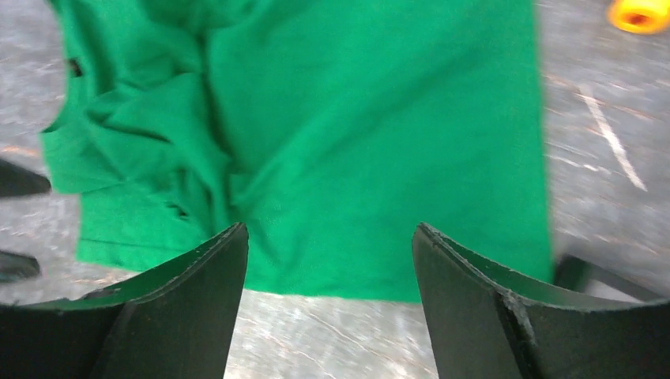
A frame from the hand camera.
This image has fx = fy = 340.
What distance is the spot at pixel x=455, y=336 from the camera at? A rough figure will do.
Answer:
98mm or so.
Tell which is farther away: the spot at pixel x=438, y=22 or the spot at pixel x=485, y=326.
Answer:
Probably the spot at pixel x=438, y=22.
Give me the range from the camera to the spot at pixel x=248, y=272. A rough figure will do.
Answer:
I'd estimate 262mm.
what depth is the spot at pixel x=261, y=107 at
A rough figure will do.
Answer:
I'd say 264mm.
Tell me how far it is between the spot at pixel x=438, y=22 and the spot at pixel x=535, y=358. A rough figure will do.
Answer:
roughly 220mm
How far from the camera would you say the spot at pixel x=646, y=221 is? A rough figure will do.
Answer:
Close to 194mm.
